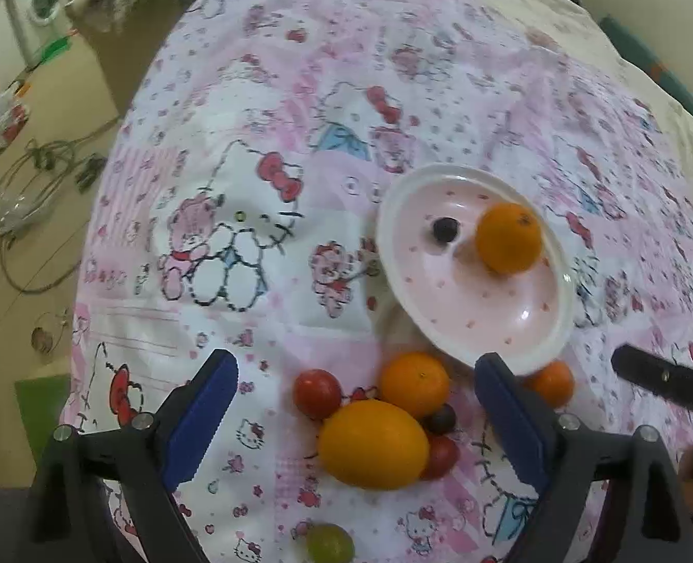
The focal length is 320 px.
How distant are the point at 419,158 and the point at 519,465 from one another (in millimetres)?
277

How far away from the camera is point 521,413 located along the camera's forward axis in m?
0.073

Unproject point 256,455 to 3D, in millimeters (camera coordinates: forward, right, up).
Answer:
(170, -55, -107)

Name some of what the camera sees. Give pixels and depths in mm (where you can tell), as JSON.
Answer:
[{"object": "large yellow-orange citrus", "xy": [373, 444], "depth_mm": 150}, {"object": "pink plate", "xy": [550, 344], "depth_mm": 220}, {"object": "dark grape", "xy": [445, 229], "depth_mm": 256}, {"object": "green grape", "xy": [330, 545]}, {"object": "mandarin", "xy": [414, 384], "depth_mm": 188}, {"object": "cherry tomato", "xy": [317, 393], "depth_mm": 182}]

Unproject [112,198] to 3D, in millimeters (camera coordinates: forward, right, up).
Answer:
(234, -219, 74)

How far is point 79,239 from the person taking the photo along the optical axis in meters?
0.688

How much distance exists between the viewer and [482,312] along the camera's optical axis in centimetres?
24.6

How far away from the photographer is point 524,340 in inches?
9.16

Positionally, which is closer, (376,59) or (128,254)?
(128,254)

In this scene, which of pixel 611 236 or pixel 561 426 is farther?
pixel 611 236

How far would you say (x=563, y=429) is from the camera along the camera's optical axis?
6.2cm

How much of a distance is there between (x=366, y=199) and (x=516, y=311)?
16.2 cm

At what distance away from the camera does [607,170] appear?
348 mm

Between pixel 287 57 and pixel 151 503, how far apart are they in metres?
0.402

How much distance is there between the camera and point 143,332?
0.607 ft

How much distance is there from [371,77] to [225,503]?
43.6 cm

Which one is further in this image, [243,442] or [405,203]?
[405,203]

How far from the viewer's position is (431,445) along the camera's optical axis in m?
0.185
